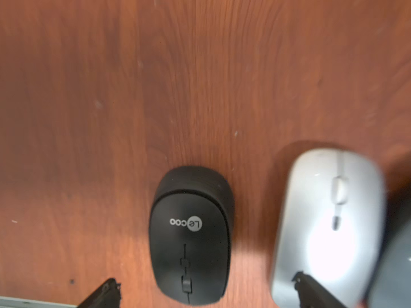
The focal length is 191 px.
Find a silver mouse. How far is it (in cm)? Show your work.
Pixel: (327, 220)
Opposite edges: (279, 226), (380, 241)
Size in the image = sqrt((380 - 279)**2 + (241 - 226)**2) = 102 px
Physical size ~ 6.1 cm
Distance from the camera = focal length * physical size / size in the image = 191 * 6.1 / 102 = 11.4 cm
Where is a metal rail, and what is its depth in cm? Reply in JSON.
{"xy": [31, 305], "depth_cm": 19.4}
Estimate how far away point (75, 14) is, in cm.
14.7
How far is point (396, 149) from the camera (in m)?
0.12
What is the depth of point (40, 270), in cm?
17.9
